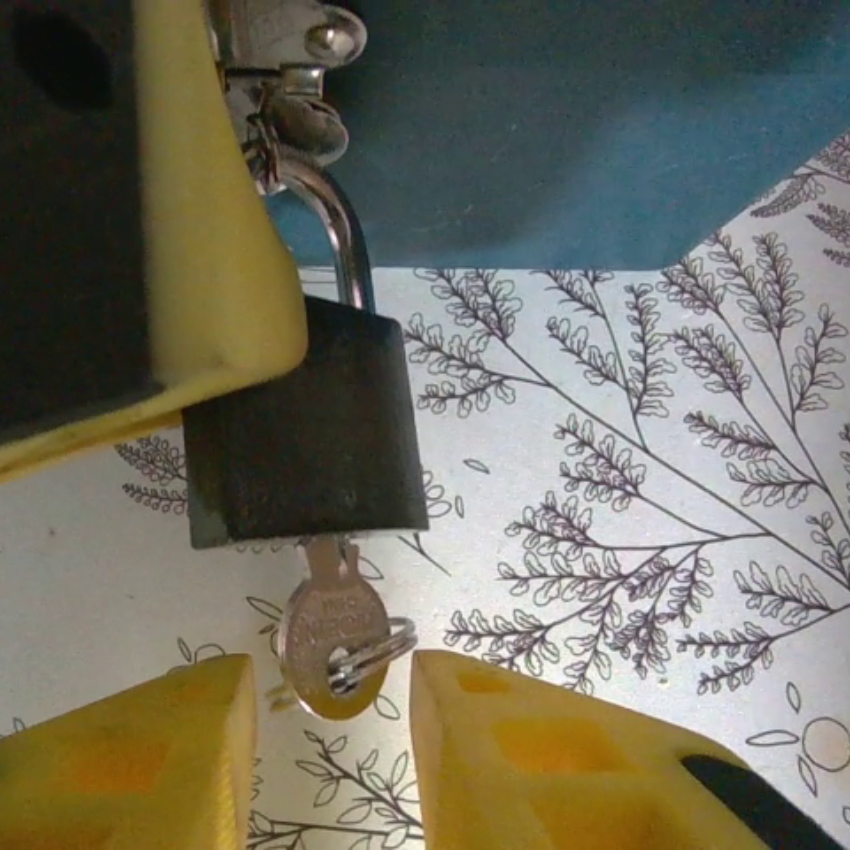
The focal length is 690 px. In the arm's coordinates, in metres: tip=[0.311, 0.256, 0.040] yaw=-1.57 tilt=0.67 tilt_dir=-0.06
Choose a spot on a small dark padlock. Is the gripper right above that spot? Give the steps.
Small dark padlock: pixel (307, 424)
Going straight down, the gripper lands at: (334, 687)
Gap right in the picture ≈ -0.004 m
Gap up in the picture ≈ 0.031 m
Picture right, in the arm's axes = (cos(yaw), sin(yaw)) = (cos(-1.57), sin(-1.57)) = (0.001, -1.000)
Picture up, in the arm's axes = (-sin(yaw), cos(yaw)) = (1.000, 0.001)
Move = gap right × picture right + gap up × picture up = -0.004 × (0.001, -1.000) + 0.031 × (1.000, 0.001) = (0.031, 0.004) m
New position = tip + move = (0.311, 0.256) + (0.031, 0.004) = (0.342, 0.260) m
Length of the move = √(0.031² + 0.004²) = 0.031 m
Lined up (within 0.02 m)? 0.031 ≥ 0.02, so no
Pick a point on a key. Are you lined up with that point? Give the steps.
Key: pixel (337, 647)
Going straight down, the gripper lands at: (334, 687)
Gap right in the picture ≈ 0.000 m
Gap up in the picture ≈ 0.007 m
Picture right, in the arm's axes = (cos(yaw), sin(yaw)) = (cos(-1.57), sin(-1.57)) = (0.001, -1.000)
Picture up, in the arm's axes = (-sin(yaw), cos(yaw)) = (1.000, 0.001)
Move = gap right × picture right + gap up × picture up = 0.000 × (0.001, -1.000) + 0.007 × (1.000, 0.001) = (0.007, 0.000) m
New position = tip + move = (0.311, 0.256) + (0.007, 0.000) = (0.318, 0.256) m
Length of the move = √(0.007² + 0.000²) = 0.007 m
Lined up (within 0.02 m)? 0.007 < 0.02, so yes
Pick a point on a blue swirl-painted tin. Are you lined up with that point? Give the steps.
Blue swirl-painted tin: pixel (587, 124)
Going straight down, the gripper lands at: (334, 687)
Gap right in the picture ≈ 0.033 m
Gap up in the picture ≈ 0.071 m
Picture right, in the arm's axes = (cos(yaw), sin(yaw)) = (cos(-1.57), sin(-1.57)) = (0.001, -1.000)
Picture up, in the arm's axes = (-sin(yaw), cos(yaw)) = (1.000, 0.001)
Move = gap right × picture right + gap up × picture up = 0.033 × (0.001, -1.000) + 0.071 × (1.000, 0.001) = (0.071, -0.033) m
New position = tip + move = (0.311, 0.256) + (0.071, -0.033) = (0.382, 0.223) m
Length of the move = √(0.071² + (-0.033)²) = 0.078 m
Lined up (within 0.02 m)? 0.078 ≥ 0.02, so no
